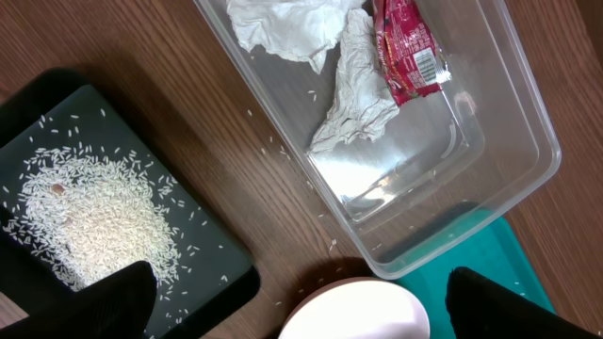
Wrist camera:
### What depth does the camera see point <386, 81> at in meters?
0.281

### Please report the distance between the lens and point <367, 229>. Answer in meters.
0.353

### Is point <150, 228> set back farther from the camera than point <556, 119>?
No.

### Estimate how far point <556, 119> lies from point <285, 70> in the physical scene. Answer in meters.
0.329

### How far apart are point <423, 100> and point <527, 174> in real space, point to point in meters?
0.122

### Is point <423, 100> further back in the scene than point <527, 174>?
Yes.

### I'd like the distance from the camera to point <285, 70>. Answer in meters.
0.302

